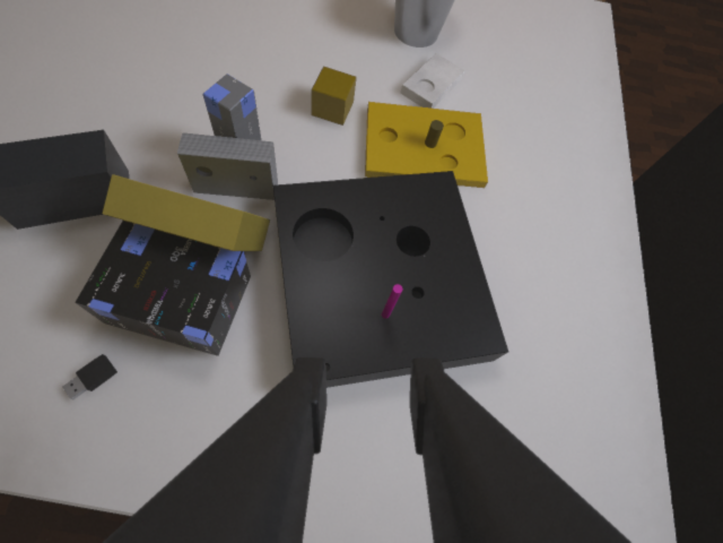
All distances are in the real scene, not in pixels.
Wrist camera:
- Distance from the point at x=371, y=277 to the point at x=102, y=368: 8.3 inches
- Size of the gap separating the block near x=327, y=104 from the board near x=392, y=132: 0.6 inches
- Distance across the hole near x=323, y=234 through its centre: 2.0 inches
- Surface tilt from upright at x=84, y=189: 0°
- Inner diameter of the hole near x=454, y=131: 0.9 inches
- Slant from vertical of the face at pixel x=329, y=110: 0°
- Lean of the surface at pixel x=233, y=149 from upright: 90°
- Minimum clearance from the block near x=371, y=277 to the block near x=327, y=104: 3.5 inches
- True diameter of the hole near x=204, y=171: 0.5 inches
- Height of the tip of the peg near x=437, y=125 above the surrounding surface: 1.0 inches
